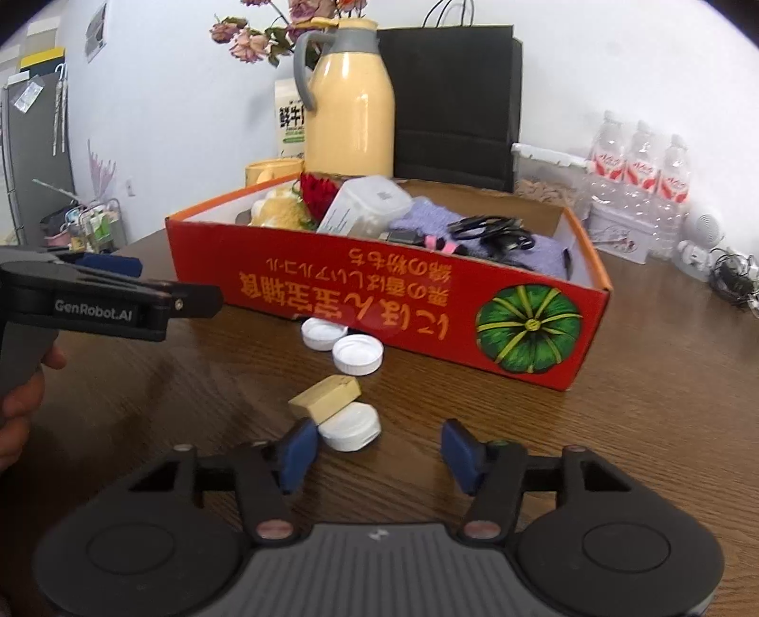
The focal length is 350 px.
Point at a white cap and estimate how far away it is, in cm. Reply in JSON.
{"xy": [356, 354], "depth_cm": 20.7}
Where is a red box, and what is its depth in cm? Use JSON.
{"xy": [520, 324], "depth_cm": 18.1}
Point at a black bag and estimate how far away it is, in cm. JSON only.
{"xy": [457, 80], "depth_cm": 42.9}
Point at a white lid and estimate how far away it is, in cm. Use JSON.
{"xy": [320, 335], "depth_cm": 22.3}
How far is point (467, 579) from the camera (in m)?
0.04
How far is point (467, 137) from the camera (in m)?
0.47
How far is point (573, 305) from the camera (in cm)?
16.2
